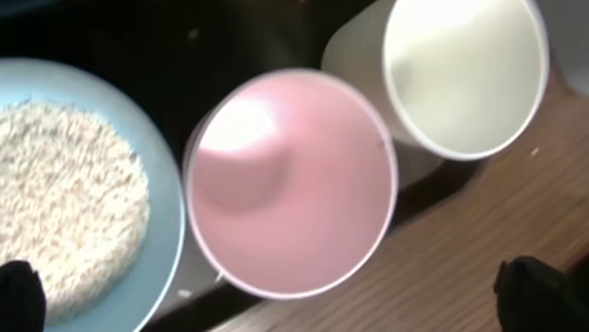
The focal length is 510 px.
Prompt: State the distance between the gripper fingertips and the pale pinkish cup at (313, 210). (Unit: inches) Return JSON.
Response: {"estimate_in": 4.3}

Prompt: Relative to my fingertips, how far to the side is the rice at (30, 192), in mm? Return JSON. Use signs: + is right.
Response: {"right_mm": -98}

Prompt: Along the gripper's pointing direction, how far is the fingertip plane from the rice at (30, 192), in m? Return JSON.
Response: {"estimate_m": 0.104}

